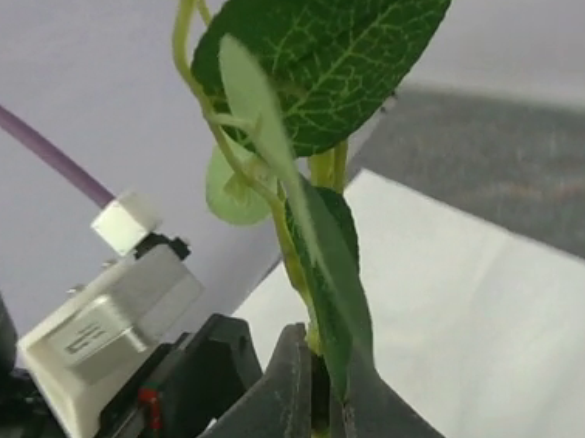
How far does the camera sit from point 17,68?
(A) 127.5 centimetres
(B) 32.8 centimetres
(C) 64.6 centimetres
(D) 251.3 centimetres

C

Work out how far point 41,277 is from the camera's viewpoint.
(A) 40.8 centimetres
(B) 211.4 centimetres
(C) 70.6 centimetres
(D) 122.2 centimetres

C

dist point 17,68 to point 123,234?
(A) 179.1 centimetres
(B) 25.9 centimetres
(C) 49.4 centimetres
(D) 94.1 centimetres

C

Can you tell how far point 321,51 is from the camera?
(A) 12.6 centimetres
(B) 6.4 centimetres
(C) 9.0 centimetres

C

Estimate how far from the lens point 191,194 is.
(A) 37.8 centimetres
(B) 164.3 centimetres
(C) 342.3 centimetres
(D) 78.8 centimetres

D

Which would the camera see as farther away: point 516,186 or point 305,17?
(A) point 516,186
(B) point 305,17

A

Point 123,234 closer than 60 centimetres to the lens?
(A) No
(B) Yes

B

